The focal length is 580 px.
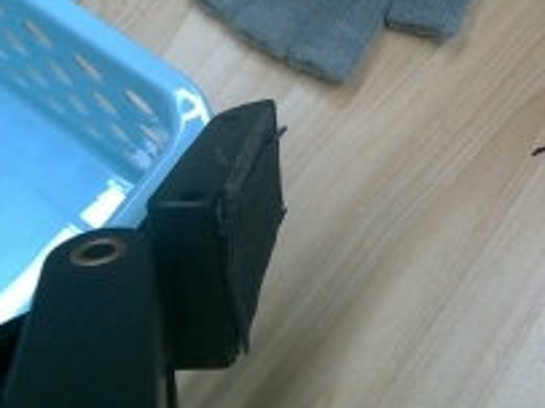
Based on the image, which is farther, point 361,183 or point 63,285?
point 361,183

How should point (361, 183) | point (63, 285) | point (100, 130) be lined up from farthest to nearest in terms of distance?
1. point (361, 183)
2. point (100, 130)
3. point (63, 285)

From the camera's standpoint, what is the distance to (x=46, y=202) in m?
0.203

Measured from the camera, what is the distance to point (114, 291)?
0.236 feet

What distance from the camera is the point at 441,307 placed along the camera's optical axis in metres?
0.188

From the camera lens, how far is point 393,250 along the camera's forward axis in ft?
0.638

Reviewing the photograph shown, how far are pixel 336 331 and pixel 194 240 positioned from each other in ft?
0.383

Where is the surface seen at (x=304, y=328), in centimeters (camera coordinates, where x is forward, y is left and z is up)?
(18.8, -1.1, -3.9)

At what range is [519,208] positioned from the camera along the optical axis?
7.79 inches

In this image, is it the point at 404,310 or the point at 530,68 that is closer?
the point at 404,310

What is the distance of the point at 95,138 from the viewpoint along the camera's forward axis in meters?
0.193

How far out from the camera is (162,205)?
0.261 feet

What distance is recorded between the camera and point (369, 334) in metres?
0.186

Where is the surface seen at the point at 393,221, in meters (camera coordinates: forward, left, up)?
(0.198, -0.042, -0.006)

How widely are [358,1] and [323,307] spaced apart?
0.116 metres

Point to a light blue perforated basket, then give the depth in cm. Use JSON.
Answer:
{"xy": [17, 36], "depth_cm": 15.6}

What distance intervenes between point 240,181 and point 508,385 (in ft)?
0.452

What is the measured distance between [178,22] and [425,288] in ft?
0.440
